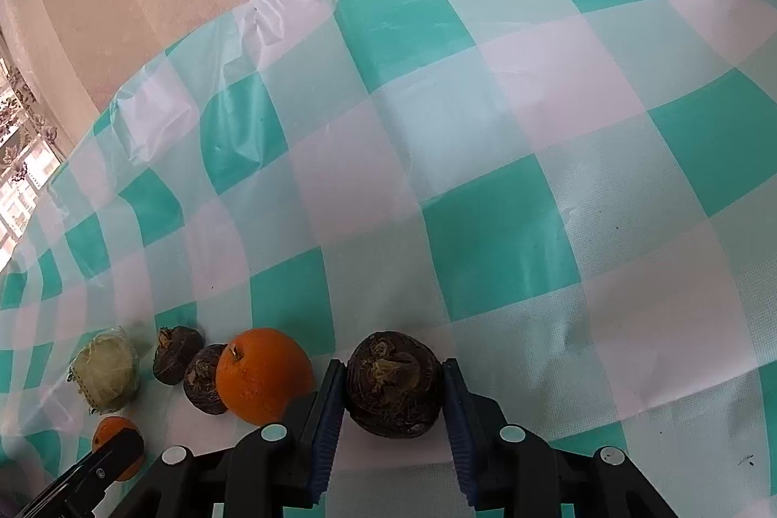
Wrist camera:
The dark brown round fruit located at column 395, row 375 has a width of 1.2 inches.
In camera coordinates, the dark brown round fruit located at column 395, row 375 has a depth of 4.2 inches.
